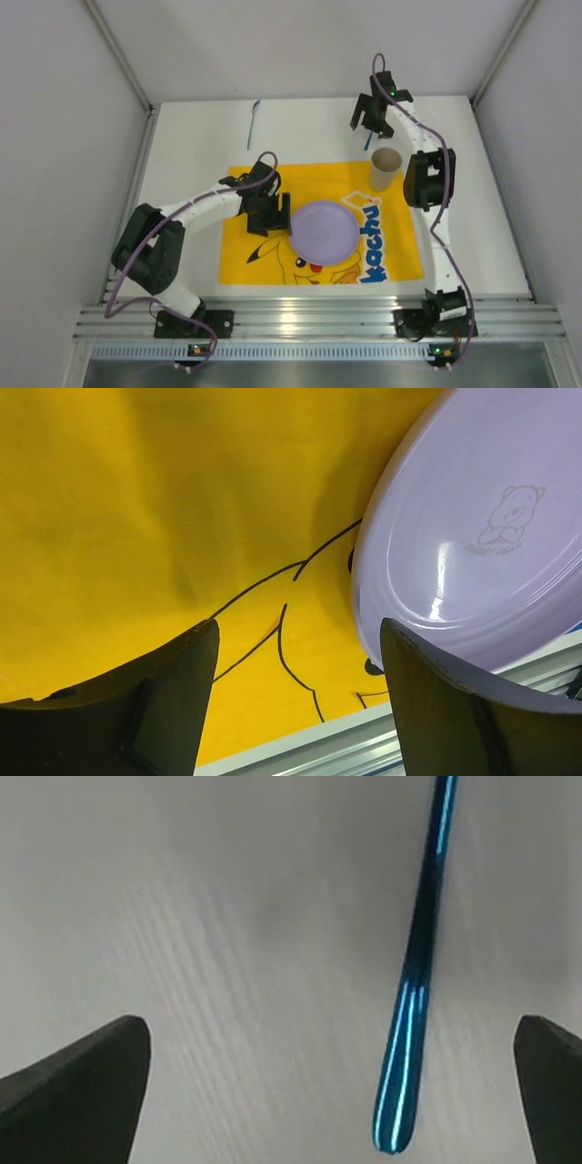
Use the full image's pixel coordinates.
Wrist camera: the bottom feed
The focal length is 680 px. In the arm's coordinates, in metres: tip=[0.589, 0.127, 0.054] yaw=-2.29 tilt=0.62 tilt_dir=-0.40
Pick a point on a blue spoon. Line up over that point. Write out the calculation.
Blue spoon: pixel (442, 812)
Going straight down, the gripper lands at: (354, 986)
Error right in the picture ≈ 0.020 m
Error up in the picture ≈ 0.045 m
Picture right, in the arm's axes = (cos(yaw), sin(yaw)) = (cos(-2.29), sin(-2.29)) = (-0.659, -0.752)
Picture up, in the arm's axes = (-sin(yaw), cos(yaw)) = (0.752, -0.659)
Move = error right · picture right + error up · picture up = 0.020 · (-0.659, -0.752) + 0.045 · (0.752, -0.659) = (0.021, -0.045) m
New position = tip + move = (0.589, 0.127) + (0.021, -0.045) = (0.610, 0.082) m
Length of the move = √(0.021² + (-0.045)²) = 0.050 m
Lined up to begin with (within 0.02 m)? 0.050 ≥ 0.02, so no
